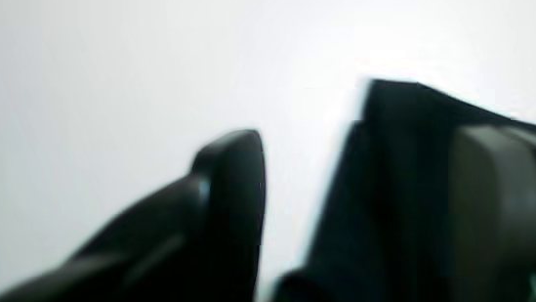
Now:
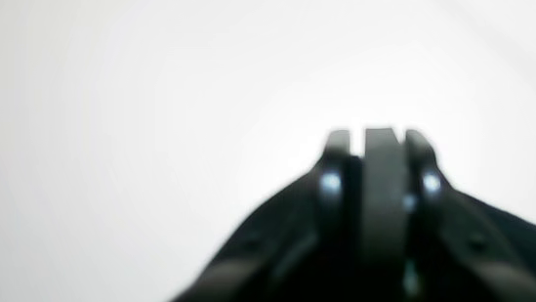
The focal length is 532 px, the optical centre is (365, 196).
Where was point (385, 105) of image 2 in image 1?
out of view
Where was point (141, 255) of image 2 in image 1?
[135, 61]
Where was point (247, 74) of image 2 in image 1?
out of view
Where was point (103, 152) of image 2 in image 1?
out of view
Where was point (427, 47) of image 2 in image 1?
out of view
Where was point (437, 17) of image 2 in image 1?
out of view
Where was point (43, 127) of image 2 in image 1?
out of view
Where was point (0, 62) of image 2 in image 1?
out of view
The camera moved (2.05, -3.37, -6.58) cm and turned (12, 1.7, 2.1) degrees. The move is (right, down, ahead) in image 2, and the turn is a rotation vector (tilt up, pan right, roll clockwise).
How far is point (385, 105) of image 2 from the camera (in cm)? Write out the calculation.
Match in image 1: out of view, so can't triangulate
Depth ≈ 29.8 cm
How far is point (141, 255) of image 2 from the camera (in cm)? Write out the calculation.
Match in image 1: (135, 61)
Lens distortion: small
Corrected for the turn = (135, 61) rotated by (-12, -1.7, -2.1) degrees = (120, 183)
Disparity in y = 183 - 255 = -72 px
Pixels from centre = 183 - 196 = -13 px
Depth = (focal length × move down - pixels from centre × move ahead) / disparity = (532 × (-3.37) - (-13) × (-6.58)) / (-72) = (-1792.84 - 85.54) / (-72) = -1878.38 / (-72) = 26.1 cm
